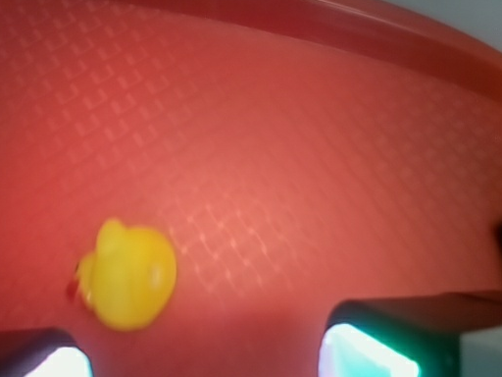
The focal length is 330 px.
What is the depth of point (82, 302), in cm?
11.2
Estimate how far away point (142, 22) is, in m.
0.13
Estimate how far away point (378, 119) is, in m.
0.13
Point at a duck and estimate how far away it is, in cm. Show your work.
Location: (129, 277)
Opposite edges: (100, 320), (155, 230)
Size in pixels = sqrt((155 - 100)^2 + (320 - 230)^2) = 105 px
Real size ≈ 3.1 cm
Distance = focal length * real size / size in pixels = 330 * 3.1 / 105 = 9.7 cm
